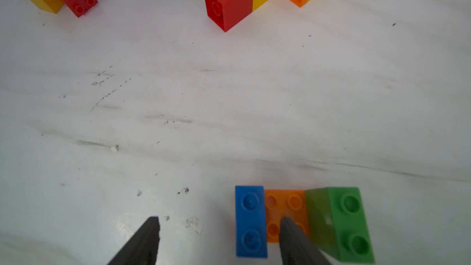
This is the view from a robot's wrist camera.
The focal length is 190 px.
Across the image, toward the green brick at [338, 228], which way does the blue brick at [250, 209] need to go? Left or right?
Right.
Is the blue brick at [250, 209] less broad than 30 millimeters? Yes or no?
Yes.
